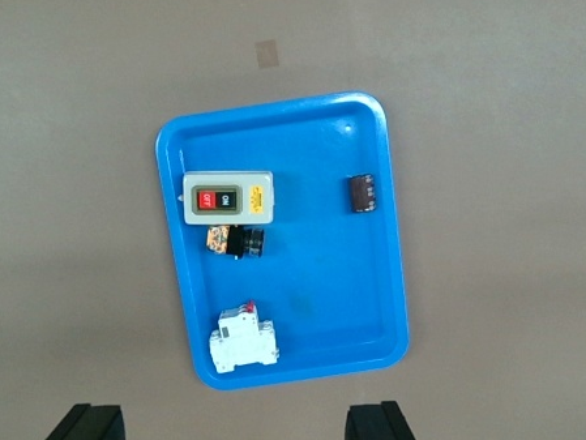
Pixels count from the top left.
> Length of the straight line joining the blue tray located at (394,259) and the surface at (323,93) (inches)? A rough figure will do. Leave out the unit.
8
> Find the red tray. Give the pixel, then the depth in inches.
Not in the image.
